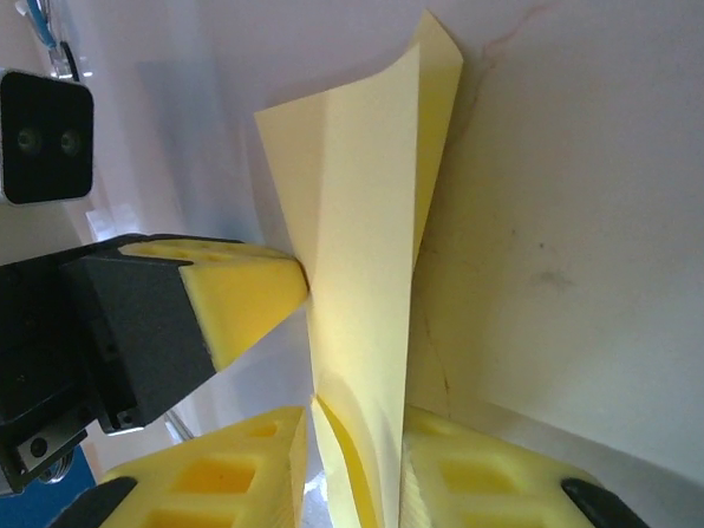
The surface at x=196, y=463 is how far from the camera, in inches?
2.8 inches

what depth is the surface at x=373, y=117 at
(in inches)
3.9 inches

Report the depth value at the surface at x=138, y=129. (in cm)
29.0 centimeters

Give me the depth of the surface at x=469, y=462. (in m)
0.072 meters

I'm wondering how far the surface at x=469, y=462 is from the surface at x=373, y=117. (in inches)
2.7 inches

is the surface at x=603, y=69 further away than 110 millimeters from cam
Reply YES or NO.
NO

